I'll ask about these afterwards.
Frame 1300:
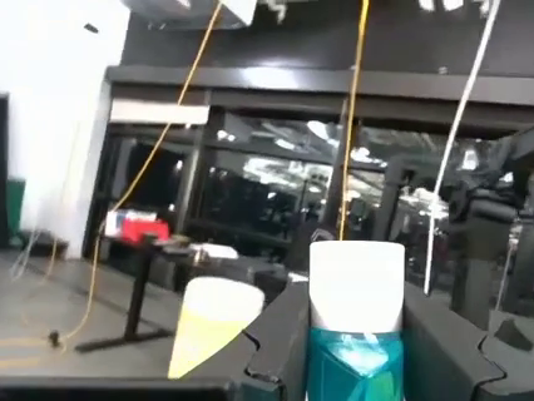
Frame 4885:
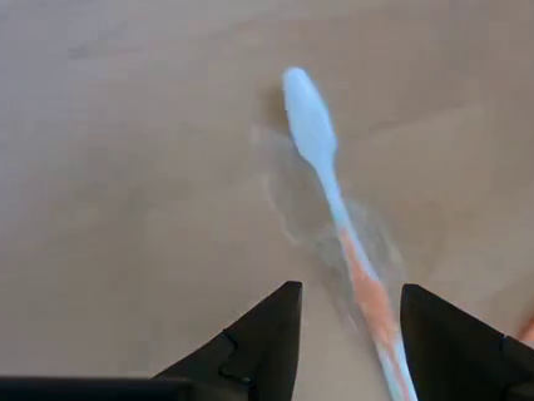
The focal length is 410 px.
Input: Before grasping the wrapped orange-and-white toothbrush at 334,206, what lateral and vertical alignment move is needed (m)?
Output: 0.002 meters left, 0.010 meters up
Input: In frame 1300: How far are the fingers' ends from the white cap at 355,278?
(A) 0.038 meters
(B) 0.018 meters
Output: B
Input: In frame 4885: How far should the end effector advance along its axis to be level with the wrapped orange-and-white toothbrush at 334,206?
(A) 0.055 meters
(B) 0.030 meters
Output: A
